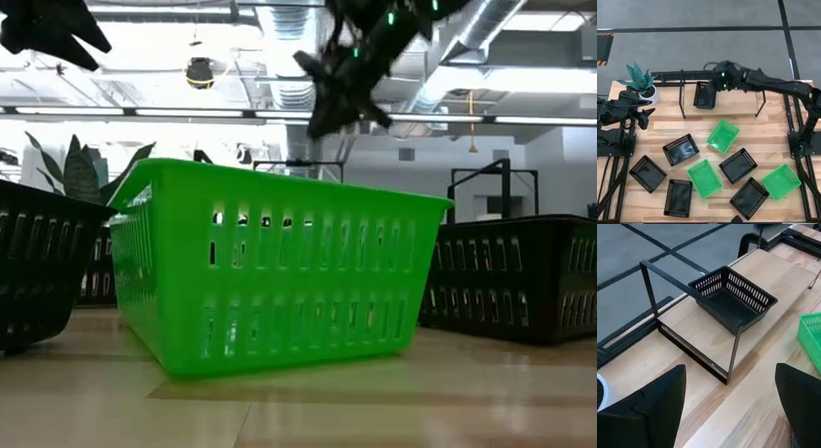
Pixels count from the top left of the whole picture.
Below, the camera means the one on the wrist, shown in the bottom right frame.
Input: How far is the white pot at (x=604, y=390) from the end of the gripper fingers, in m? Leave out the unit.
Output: 0.267
